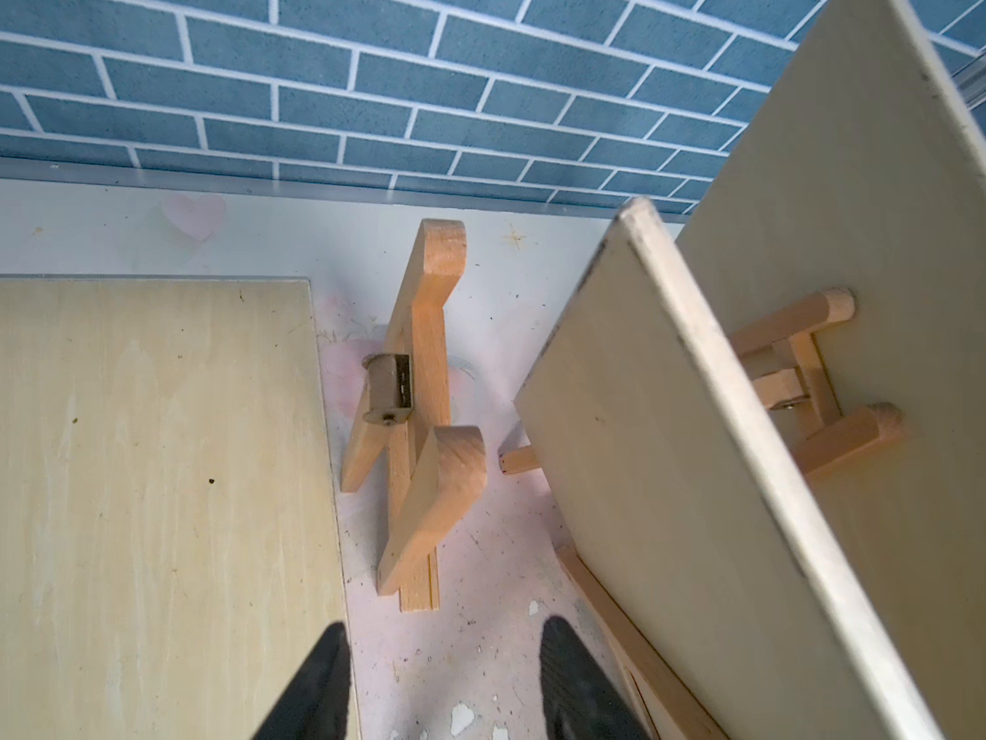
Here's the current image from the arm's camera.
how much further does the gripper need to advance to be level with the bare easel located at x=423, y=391 3.3 inches
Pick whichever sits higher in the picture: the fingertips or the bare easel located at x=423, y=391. The bare easel located at x=423, y=391
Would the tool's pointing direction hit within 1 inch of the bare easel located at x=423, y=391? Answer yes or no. Yes
